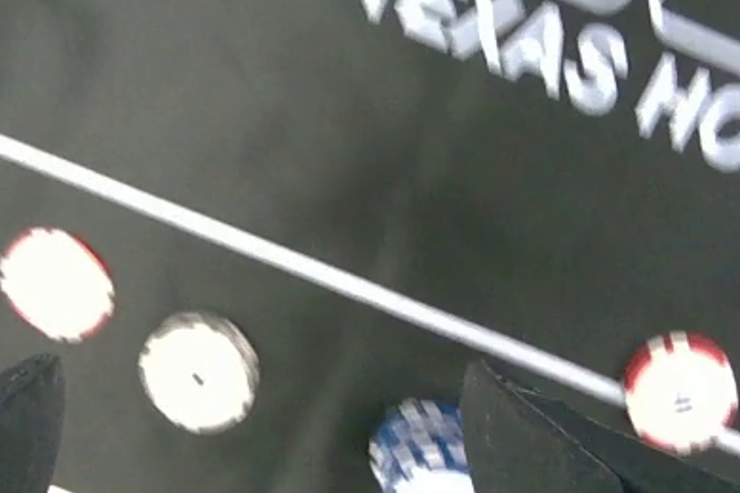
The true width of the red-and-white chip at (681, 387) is 4.0 centimetres.
